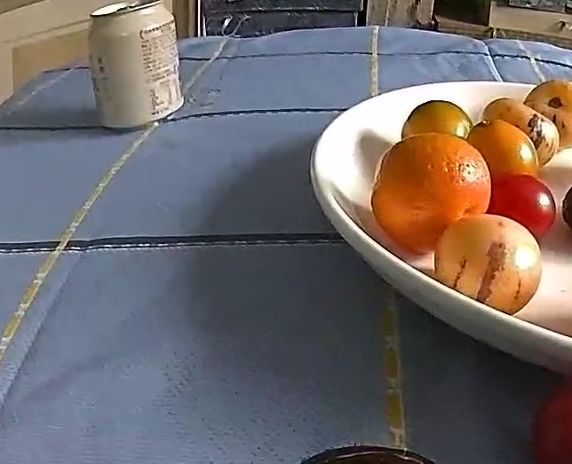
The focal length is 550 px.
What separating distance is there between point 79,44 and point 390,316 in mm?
1278

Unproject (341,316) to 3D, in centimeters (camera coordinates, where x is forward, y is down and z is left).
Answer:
(20.3, 3.2, -2.1)

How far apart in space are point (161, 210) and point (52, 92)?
28.7 cm

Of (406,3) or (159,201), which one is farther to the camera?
(406,3)

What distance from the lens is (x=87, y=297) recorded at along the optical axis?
0.741 feet

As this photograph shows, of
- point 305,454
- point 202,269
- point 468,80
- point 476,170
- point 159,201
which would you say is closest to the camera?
point 305,454

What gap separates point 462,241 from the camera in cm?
17.5

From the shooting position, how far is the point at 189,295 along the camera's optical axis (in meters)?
0.220

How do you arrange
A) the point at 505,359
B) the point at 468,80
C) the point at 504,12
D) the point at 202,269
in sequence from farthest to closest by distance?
the point at 504,12, the point at 468,80, the point at 202,269, the point at 505,359

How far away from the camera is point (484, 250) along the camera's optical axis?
16.9 centimetres

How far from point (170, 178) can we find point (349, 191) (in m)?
0.122

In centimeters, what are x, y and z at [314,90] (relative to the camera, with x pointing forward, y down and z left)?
(42.7, -11.4, -2.0)

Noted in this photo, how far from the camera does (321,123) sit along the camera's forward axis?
1.190 ft

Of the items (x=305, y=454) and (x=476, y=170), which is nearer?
(x=305, y=454)

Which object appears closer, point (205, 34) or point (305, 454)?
point (305, 454)

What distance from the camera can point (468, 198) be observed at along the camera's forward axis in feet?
0.644

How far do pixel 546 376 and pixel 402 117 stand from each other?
0.572 feet

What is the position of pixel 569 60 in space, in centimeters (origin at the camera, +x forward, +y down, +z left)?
(50.6, -19.8, -28.6)

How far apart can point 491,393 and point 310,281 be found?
87 mm

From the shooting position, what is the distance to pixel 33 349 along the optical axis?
20.2cm

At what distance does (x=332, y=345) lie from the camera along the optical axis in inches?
7.49

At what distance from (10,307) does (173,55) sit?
0.737ft

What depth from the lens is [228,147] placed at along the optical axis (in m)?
0.339
